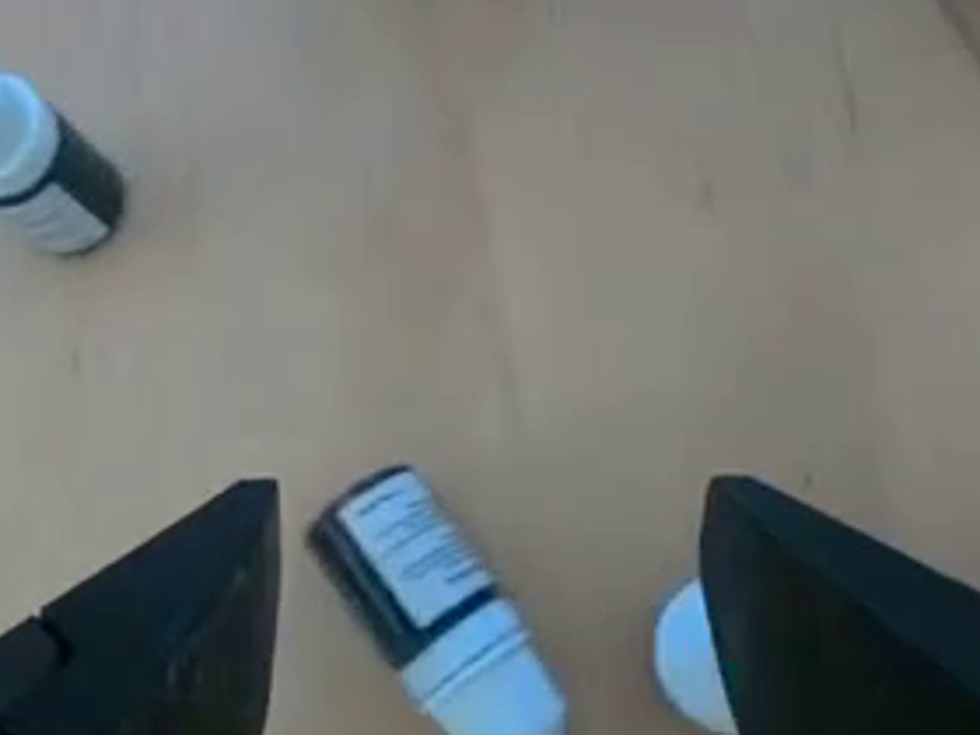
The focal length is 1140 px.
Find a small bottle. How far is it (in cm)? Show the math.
Pixel: (400, 565)
Edge pixels: (403, 681), (513, 606)
Span in pixels = sqrt((513 - 403)**2 + (681 - 606)**2) = 133 px
Real span ~ 1.7 cm
Distance = focal length * real span / span in pixels = 1140 * 1.7 / 133 = 14.6 cm
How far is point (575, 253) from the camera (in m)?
0.177
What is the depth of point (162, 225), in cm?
19.6
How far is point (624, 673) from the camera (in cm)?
15.8
